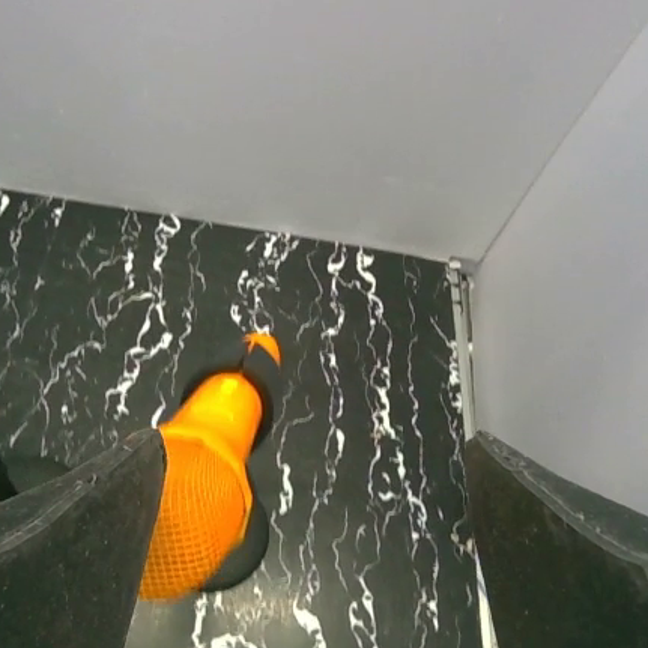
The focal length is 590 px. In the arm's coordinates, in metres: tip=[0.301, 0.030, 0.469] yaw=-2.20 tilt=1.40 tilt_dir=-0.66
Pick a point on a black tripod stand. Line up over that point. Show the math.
Black tripod stand: at (2, 480)
Where the gripper would land: (220, 639)
Error right in the picture ≈ -0.186 m
Error up in the picture ≈ 0.101 m
Picture right, in the arm's axes = (cos(yaw), sin(yaw)) = (cos(-2.20), sin(-2.20)) = (-0.589, -0.808)
Picture up, in the arm's axes = (-sin(yaw), cos(yaw)) = (0.808, -0.589)
Move = error right × picture right + error up × picture up = -0.186 × (-0.589, -0.808) + 0.101 × (0.808, -0.589) = (0.191, 0.091) m
New position = tip + move = (0.301, 0.030) + (0.191, 0.091) = (0.492, 0.121) m
Distance to move = √(0.191² + 0.091²) = 0.212 m
Lined up already (within 0.02 m)? 0.212 ≥ 0.02, so no
